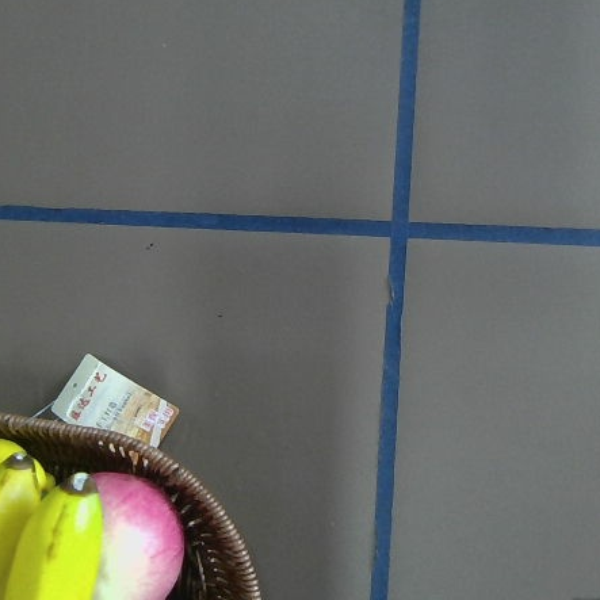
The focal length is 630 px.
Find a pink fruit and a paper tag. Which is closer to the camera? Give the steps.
Pink fruit: at (144, 541), depth ~ 32.9 cm
Paper tag: at (118, 404), depth ~ 39.5 cm
Depths: 32.9 < 39.5
Closer: pink fruit
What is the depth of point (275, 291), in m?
0.394
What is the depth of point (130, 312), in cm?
40.7
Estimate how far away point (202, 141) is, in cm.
40.6
